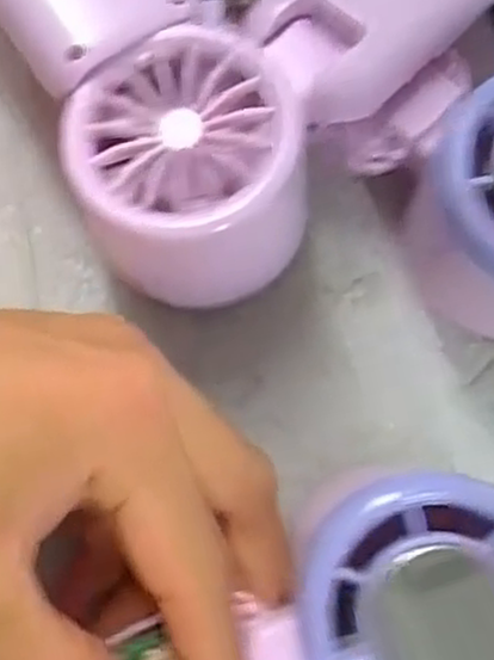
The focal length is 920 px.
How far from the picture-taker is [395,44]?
22.8 cm

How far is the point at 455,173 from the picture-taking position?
0.717 ft

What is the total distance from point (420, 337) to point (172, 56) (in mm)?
105

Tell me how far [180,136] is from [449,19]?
0.256ft

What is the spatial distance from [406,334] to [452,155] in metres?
0.059

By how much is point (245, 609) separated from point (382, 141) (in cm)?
12.0

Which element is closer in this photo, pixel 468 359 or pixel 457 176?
pixel 457 176

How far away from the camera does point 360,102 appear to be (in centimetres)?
22.8

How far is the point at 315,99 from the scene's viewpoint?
228 millimetres

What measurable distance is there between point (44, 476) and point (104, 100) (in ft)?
0.287

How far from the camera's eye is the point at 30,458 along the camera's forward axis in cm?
17.5

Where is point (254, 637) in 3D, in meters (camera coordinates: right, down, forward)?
(0.001, 0.069, 0.213)

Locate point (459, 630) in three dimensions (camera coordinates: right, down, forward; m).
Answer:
(0.042, 0.059, 0.193)

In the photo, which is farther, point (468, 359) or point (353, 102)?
point (468, 359)

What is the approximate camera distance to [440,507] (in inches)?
7.69

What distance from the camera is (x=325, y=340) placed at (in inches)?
10.18

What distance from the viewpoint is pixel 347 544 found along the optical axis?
19.4 cm

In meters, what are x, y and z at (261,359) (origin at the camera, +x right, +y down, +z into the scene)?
(0.004, 0.008, 0.254)

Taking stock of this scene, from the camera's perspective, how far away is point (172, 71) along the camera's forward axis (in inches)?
8.28
